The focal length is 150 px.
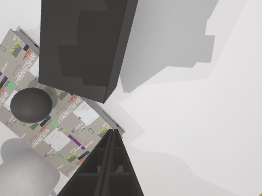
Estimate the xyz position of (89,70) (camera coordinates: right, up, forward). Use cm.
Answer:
(-3.5, 2.4, 12.7)

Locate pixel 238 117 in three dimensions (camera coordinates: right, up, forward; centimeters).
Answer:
(12.4, -2.3, 17.6)

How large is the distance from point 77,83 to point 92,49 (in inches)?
1.29

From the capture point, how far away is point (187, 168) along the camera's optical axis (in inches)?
8.39

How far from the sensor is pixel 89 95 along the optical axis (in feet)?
0.45

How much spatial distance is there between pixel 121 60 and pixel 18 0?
0.13 meters

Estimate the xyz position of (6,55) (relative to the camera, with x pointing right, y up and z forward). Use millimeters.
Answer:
(-144, 50, 173)

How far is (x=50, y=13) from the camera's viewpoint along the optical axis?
11.4 centimetres

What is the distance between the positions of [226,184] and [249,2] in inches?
8.76

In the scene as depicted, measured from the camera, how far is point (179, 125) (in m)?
0.19

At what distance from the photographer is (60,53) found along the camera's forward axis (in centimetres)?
12.5

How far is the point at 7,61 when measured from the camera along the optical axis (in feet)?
0.57

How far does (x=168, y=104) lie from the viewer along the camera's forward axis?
7.18 inches

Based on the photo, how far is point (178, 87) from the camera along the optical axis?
17.3 cm

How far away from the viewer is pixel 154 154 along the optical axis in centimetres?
21.2

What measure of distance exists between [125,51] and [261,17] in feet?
0.43

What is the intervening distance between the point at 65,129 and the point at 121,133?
73 millimetres
